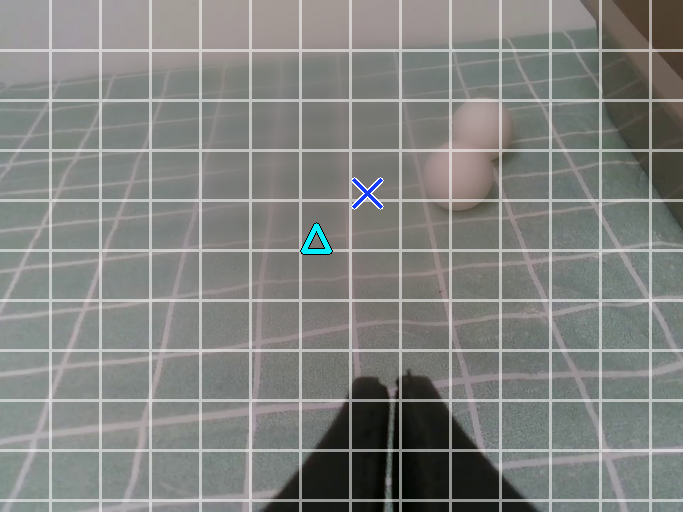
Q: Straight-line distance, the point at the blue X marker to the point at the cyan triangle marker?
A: 4.9 cm
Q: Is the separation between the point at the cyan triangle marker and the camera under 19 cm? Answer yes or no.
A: no
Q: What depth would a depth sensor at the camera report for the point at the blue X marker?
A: 39.2 cm
